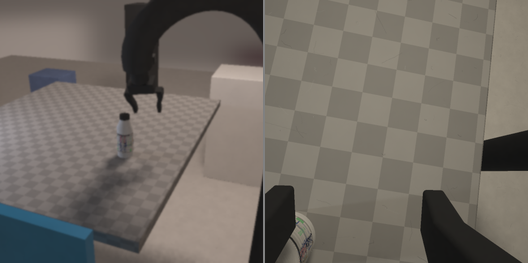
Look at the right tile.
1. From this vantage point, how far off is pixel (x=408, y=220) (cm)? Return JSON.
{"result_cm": 25.1}
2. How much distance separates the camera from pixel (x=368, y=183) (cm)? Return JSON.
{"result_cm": 25.0}
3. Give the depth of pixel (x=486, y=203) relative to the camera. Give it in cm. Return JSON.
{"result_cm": 117.6}
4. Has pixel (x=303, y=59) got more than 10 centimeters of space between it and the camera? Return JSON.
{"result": true}
